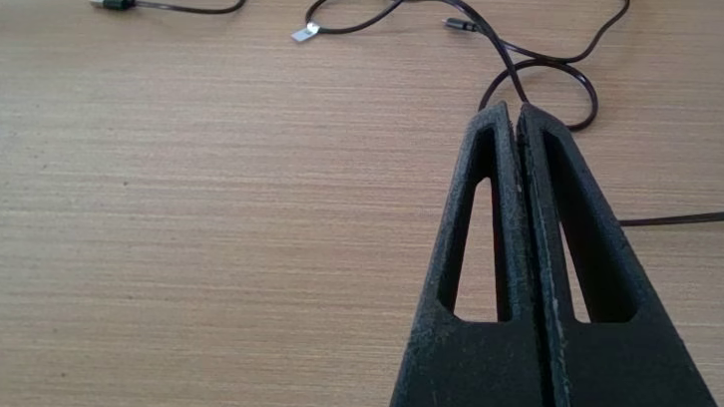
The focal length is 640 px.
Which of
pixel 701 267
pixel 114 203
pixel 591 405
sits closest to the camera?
pixel 591 405

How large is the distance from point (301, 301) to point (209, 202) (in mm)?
85

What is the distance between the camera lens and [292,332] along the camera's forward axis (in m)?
0.307

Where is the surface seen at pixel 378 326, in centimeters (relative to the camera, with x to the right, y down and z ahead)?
(0.9, 5.6, 30.3)

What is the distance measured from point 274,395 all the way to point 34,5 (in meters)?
0.362

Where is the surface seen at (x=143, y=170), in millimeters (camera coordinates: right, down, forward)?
(-120, -20, 383)

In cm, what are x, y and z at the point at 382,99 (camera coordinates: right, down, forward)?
(1.4, -6.5, 40.1)

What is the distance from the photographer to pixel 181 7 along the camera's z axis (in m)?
0.475

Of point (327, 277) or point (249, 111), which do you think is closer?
point (327, 277)

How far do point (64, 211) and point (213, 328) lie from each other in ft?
0.388

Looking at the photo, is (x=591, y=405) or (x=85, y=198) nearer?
(x=591, y=405)

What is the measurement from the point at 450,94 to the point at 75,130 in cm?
22.5

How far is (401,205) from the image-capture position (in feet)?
1.146

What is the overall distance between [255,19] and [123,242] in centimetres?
19.3

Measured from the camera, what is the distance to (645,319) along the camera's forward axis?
0.077 metres

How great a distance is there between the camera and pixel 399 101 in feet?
1.313

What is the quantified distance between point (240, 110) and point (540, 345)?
0.350 meters

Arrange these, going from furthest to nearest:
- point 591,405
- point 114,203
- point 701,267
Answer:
point 114,203
point 701,267
point 591,405

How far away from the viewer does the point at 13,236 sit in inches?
14.25

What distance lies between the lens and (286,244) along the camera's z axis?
340 mm

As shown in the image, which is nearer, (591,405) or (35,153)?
(591,405)

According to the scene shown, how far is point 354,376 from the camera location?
0.290 meters

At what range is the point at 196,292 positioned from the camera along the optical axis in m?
0.327
